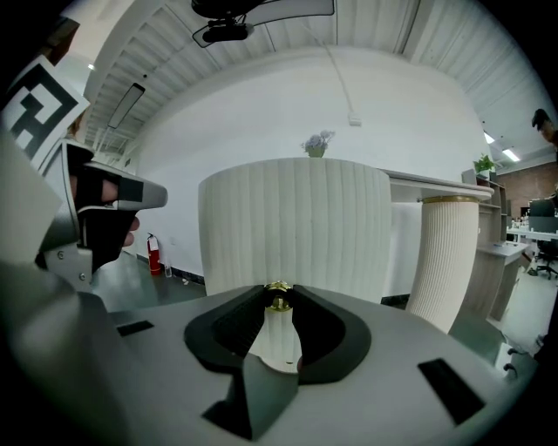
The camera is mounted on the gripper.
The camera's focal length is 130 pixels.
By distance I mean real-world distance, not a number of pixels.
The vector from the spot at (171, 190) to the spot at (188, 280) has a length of 98.3 cm.
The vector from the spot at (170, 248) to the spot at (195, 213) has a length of 59.5 cm.
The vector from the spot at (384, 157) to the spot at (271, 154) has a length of 78.5 cm.
